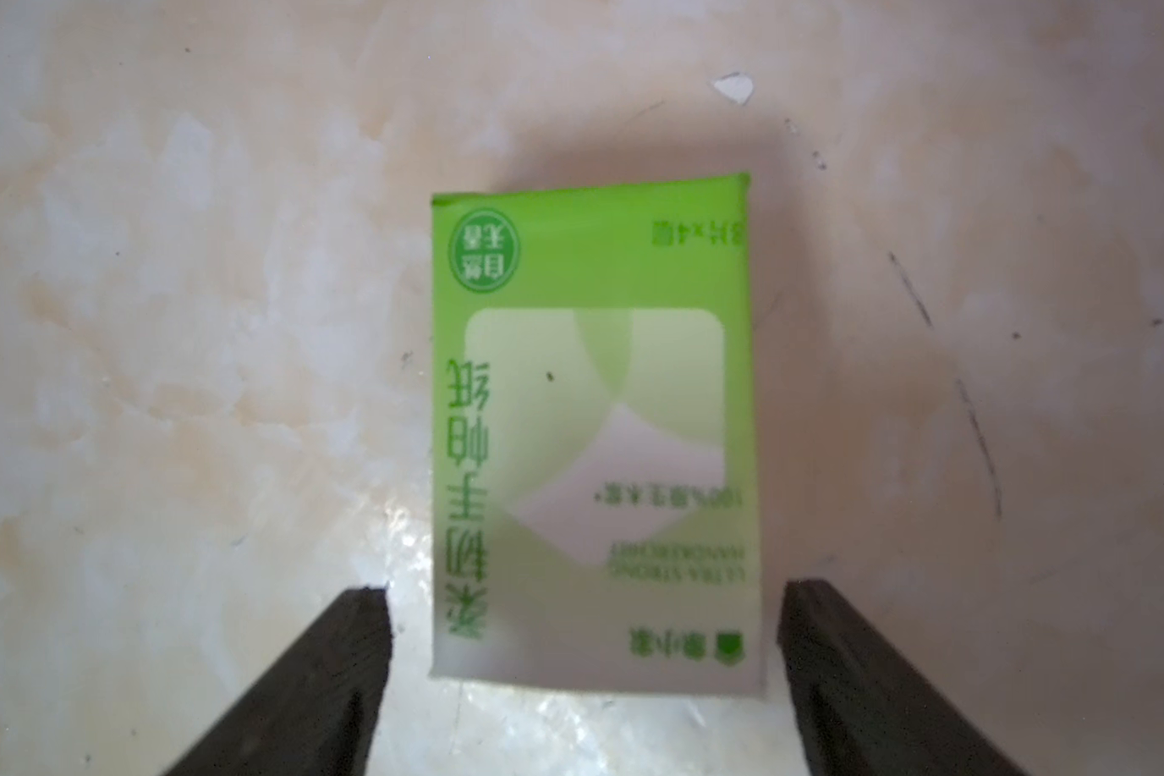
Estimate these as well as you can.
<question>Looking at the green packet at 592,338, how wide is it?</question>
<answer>The real-world width of the green packet at 592,338 is close to 1.9 in.</answer>
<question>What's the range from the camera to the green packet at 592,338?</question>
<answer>The depth of the green packet at 592,338 is 3.4 in.</answer>
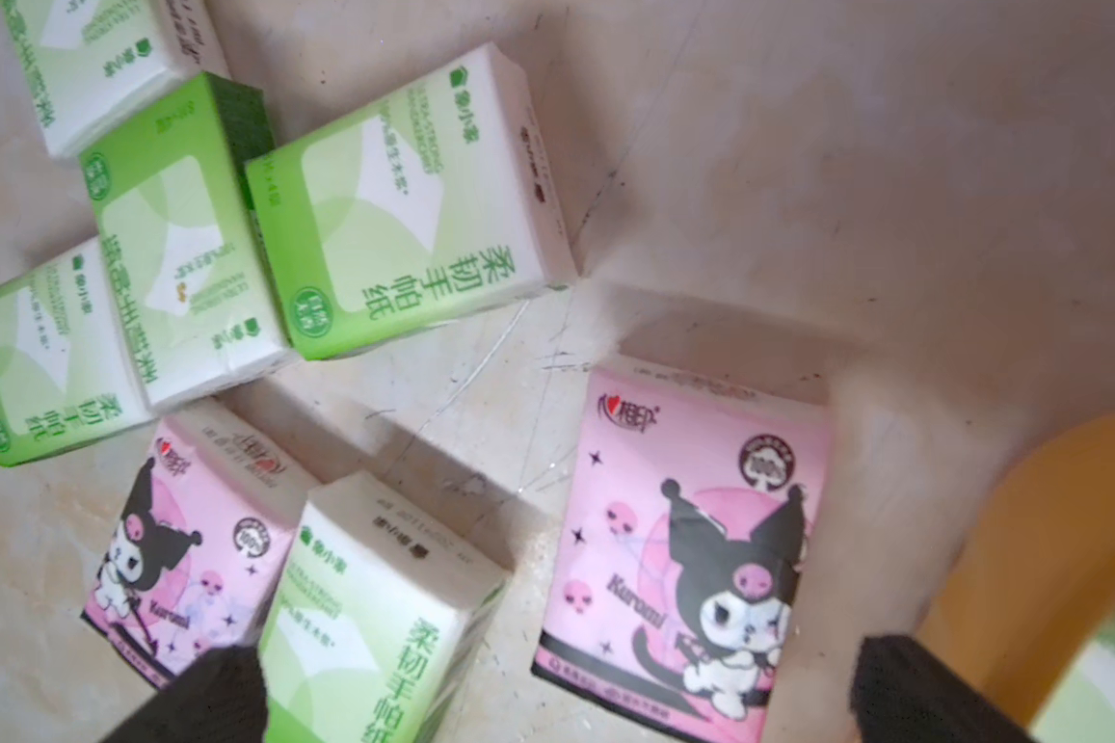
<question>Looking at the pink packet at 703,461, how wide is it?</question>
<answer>The real-world width of the pink packet at 703,461 is close to 2.0 in.</answer>
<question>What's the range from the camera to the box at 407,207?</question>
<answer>The depth of the box at 407,207 is 6.0 in.</answer>
